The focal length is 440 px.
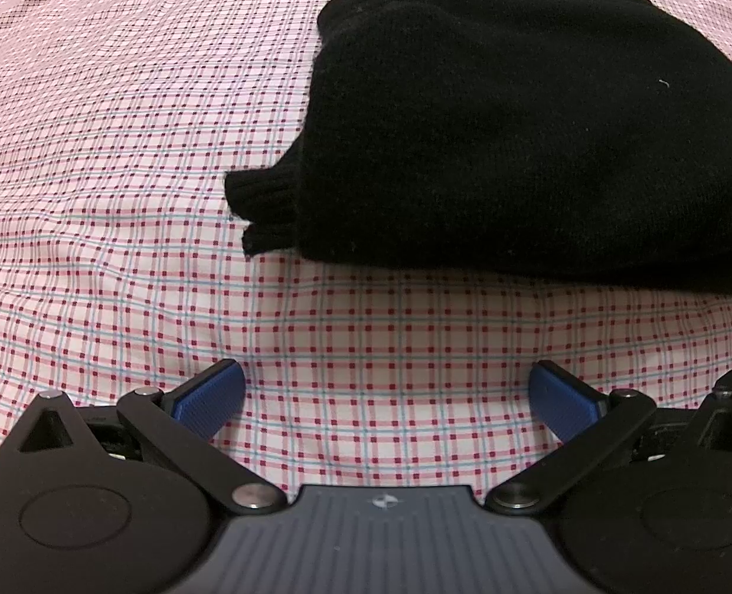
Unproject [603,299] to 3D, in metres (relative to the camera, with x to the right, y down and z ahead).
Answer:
(0.090, 0.002, 0.151)

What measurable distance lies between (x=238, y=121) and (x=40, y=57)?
0.248 m

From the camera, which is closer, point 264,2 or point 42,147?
point 42,147

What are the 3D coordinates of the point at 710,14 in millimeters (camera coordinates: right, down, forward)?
(402, -323, 314)

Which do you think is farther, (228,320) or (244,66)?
(244,66)

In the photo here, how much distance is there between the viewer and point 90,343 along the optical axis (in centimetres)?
15.0

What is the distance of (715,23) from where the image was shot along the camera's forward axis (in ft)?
1.001

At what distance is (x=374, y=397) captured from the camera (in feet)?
0.474

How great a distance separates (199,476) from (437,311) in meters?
0.103

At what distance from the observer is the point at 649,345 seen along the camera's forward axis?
14.7 centimetres

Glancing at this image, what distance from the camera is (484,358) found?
14.7 cm

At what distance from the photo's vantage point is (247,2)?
0.856 ft

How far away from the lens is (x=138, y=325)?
0.153 m

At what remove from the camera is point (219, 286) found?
159 mm

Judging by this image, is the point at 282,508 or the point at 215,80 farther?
the point at 215,80

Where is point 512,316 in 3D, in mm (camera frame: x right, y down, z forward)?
(52, 7, 151)

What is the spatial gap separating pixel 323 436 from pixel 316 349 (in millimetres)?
30

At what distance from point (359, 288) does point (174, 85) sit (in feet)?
0.550

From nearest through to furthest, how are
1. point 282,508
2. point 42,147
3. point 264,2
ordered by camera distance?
point 282,508 < point 42,147 < point 264,2

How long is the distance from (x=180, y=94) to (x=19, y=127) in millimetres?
138

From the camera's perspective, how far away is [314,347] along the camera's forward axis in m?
0.150

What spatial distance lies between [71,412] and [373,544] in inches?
2.77

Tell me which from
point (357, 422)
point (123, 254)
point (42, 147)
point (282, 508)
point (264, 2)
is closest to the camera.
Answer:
point (282, 508)
